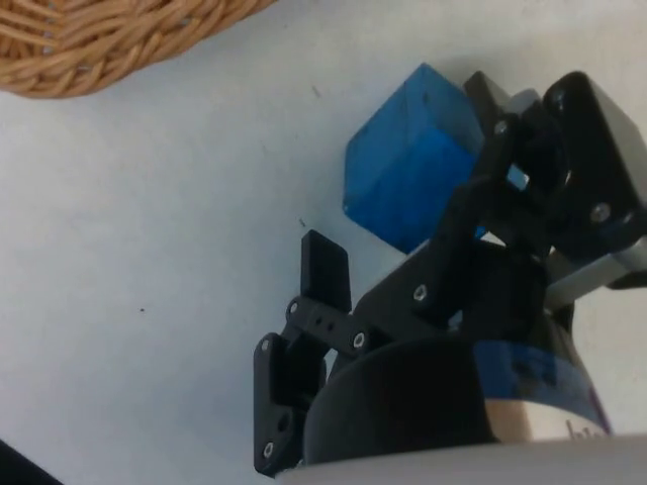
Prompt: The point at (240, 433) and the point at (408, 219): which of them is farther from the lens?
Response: the point at (240, 433)

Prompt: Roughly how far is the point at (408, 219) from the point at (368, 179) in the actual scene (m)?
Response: 0.021 metres

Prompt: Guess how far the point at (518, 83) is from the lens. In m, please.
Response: 0.244 metres

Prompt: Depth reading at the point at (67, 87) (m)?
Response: 0.189 metres

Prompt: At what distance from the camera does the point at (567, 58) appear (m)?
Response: 0.237 metres

